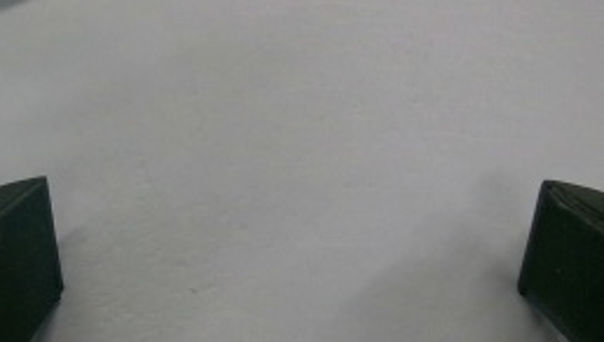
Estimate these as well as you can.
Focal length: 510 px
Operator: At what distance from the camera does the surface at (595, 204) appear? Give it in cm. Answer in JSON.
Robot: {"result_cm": 8.0}
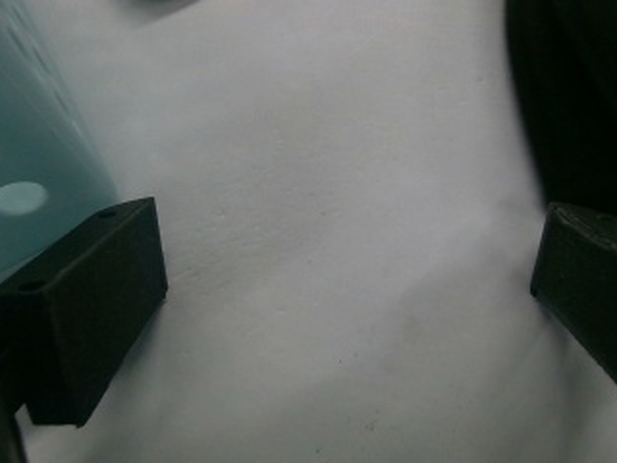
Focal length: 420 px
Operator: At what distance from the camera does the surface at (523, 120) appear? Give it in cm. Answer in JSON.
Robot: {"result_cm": 11.9}
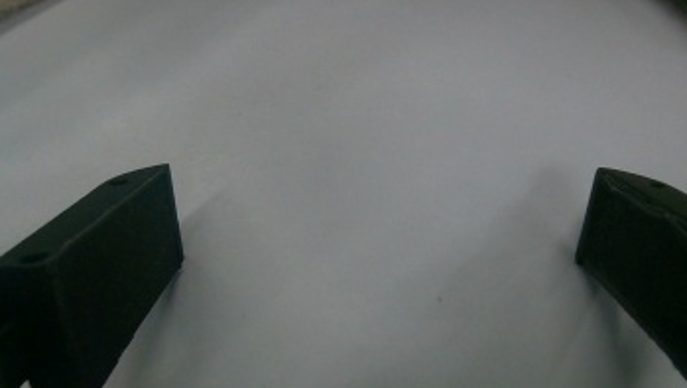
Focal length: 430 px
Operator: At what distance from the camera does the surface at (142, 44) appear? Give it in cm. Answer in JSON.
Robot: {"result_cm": 12.5}
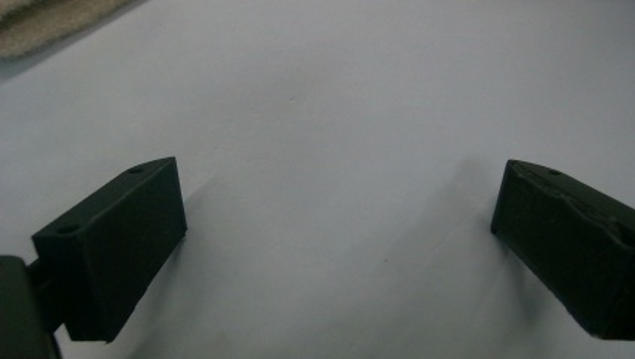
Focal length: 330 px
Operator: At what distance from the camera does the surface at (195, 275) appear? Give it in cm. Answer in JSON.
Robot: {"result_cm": 9.1}
